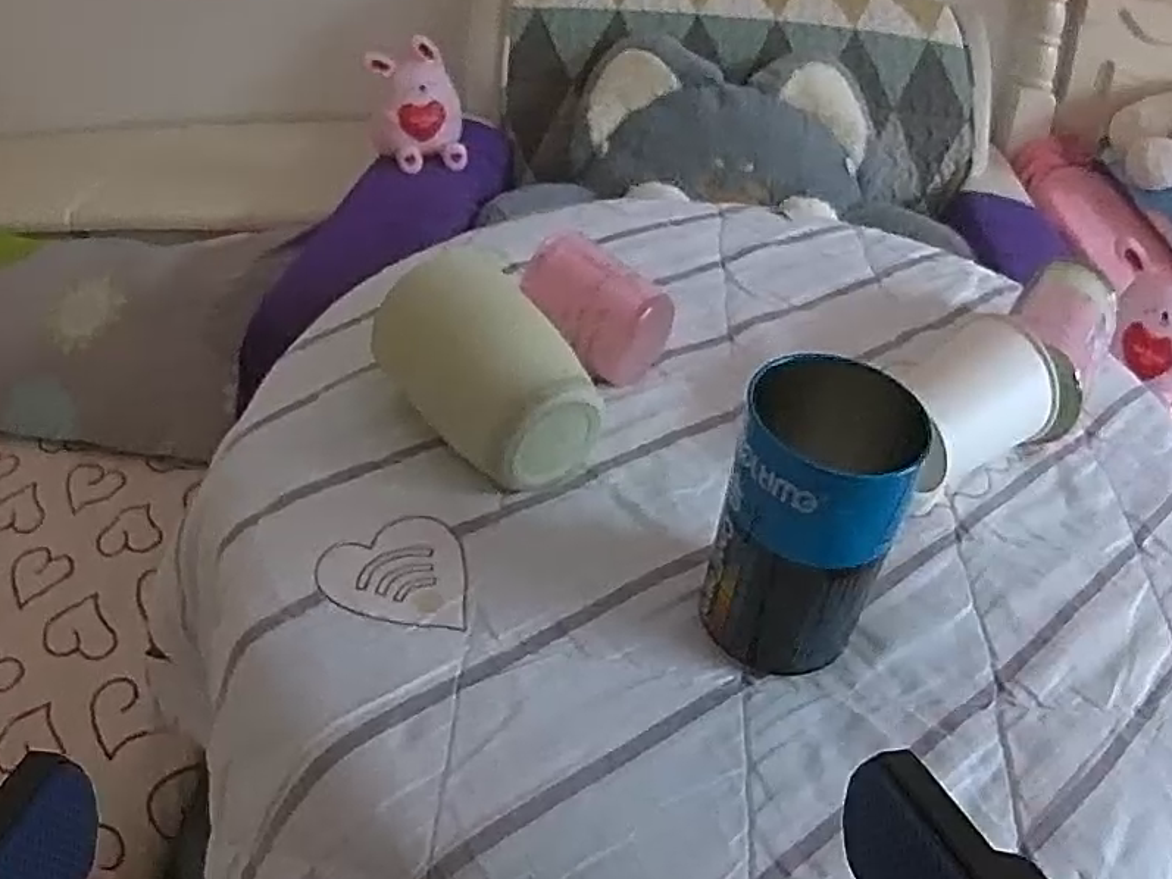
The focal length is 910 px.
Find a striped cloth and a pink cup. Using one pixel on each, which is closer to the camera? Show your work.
Striped cloth: pixel (631, 782), depth ≈ 29.8 cm
Pink cup: pixel (603, 305), depth ≈ 44.2 cm
Compare the depths: 29.8 < 44.2
Closer: striped cloth
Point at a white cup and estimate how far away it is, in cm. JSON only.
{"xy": [985, 400], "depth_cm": 37.6}
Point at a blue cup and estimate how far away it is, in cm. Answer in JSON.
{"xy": [809, 532], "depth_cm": 28.1}
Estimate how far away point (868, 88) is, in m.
1.032
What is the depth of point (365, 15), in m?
1.339
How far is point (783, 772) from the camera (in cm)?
29.9
